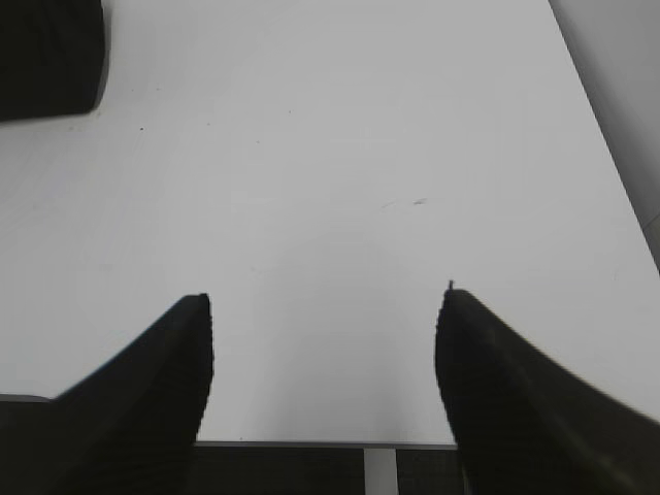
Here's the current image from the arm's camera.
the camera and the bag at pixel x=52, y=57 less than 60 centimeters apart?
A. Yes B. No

A. Yes

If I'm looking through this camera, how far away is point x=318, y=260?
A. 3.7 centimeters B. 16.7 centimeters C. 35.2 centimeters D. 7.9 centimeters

C. 35.2 centimeters

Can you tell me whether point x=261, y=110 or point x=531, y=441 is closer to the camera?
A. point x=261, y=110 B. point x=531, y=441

B. point x=531, y=441

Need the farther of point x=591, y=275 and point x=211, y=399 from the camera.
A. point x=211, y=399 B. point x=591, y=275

B. point x=591, y=275

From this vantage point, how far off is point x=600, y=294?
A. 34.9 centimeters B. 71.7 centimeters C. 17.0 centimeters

A. 34.9 centimeters

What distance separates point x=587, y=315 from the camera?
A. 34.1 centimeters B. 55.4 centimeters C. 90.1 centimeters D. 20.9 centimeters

A. 34.1 centimeters

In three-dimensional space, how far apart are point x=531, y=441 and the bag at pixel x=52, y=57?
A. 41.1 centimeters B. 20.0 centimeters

A. 41.1 centimeters

